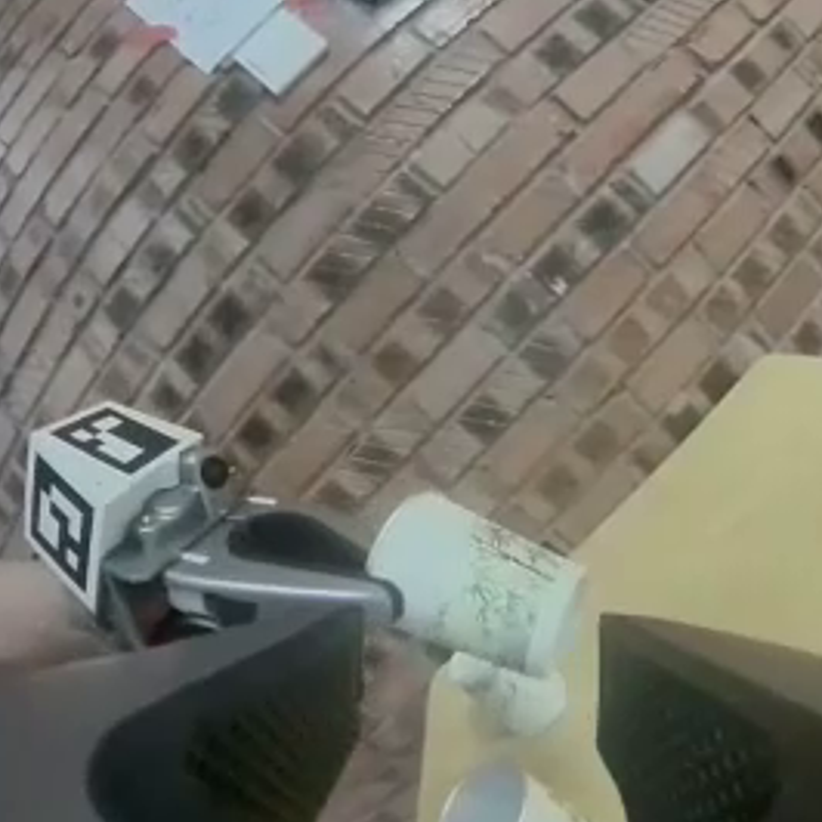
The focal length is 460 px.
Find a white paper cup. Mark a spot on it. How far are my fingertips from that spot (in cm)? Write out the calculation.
Where the fingertips would meet: pixel (447, 605), depth ≈ 10.7 cm
White paper cup: pixel (492, 594), depth ≈ 19.3 cm
Ahead = object depth - fingertip depth = 19.3 - 10.7 = 8.6 cm
Right of the fingertips ≈ 1.4 cm
Down from the fingertips ≈ 3.8 cm
Total distance = √(ahead² + right² + down²) = √(8.6² + 1.4² + 3.8²) = 9.5 cm
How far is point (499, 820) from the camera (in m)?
0.243
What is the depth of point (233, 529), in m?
0.220
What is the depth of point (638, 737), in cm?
7.7
